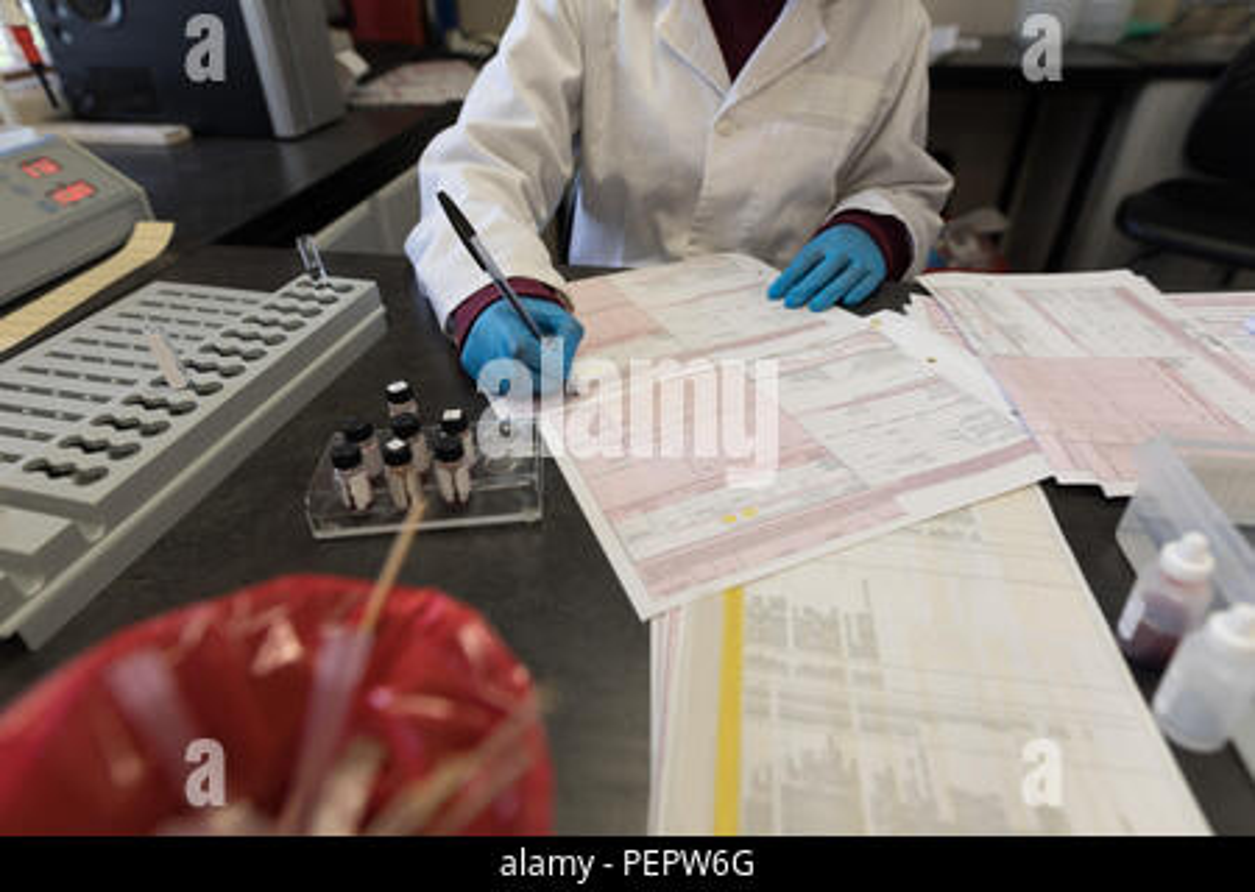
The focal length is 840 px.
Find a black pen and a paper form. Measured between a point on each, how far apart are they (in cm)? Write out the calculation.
Black pen: at (486, 263), depth ≈ 51.5 cm
Paper form: at (916, 695), depth ≈ 33.0 cm
Gap in the image plane ≈ 28.9 cm
Depth gap = 51.5 - 33.0 = 18.5 cm
Total distance = √(gap in the image plane² + depth gap²) = √(28.9² + 18.5²) = 34.3 cm
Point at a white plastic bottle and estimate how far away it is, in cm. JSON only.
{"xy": [1167, 603], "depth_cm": 32.7}
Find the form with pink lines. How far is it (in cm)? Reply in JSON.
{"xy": [810, 478], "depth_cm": 42.8}
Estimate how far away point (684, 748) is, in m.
0.313
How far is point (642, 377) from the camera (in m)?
0.512
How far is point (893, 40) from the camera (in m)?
0.708
